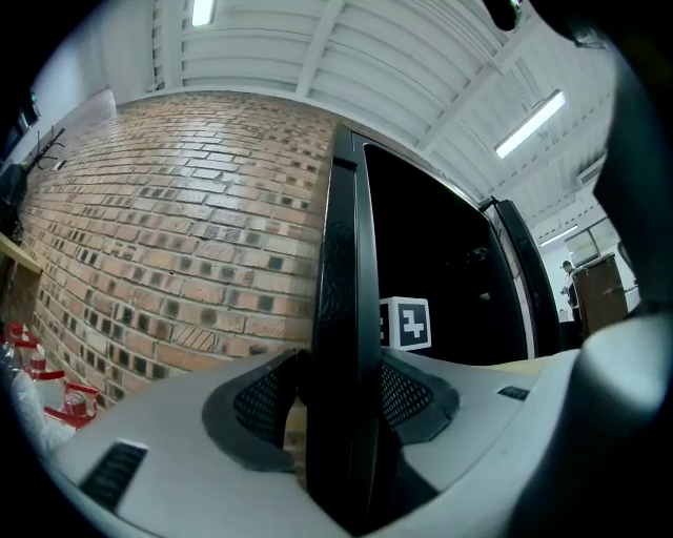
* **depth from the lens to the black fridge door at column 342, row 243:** 10 centimetres
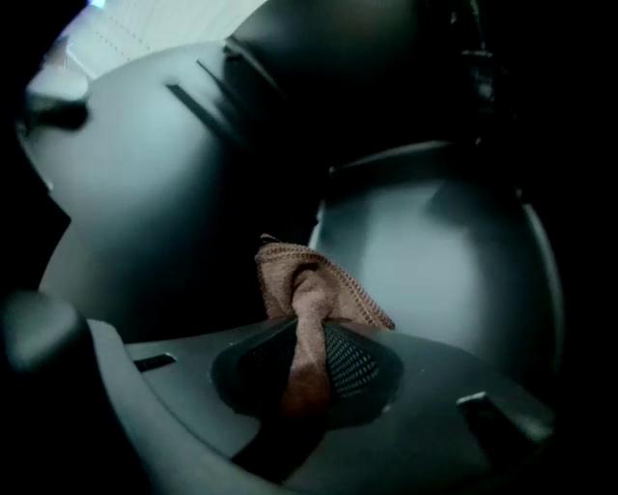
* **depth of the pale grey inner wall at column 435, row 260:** 12 centimetres
